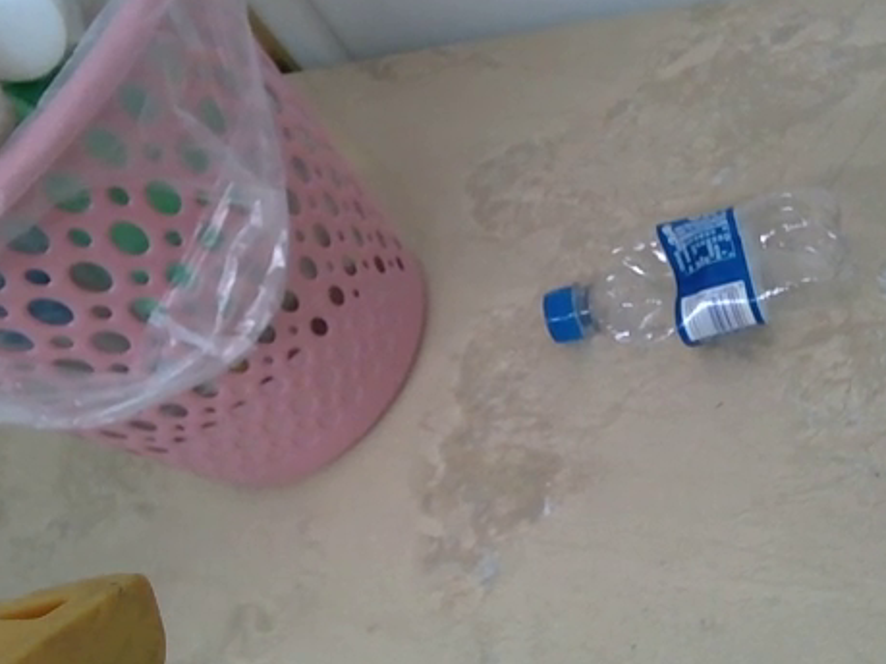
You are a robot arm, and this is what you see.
lateral correction for the bottle at (701,280)	right
forward distance from the gripper tips along the tool axis to the bottle at (701,280)	0.276 m
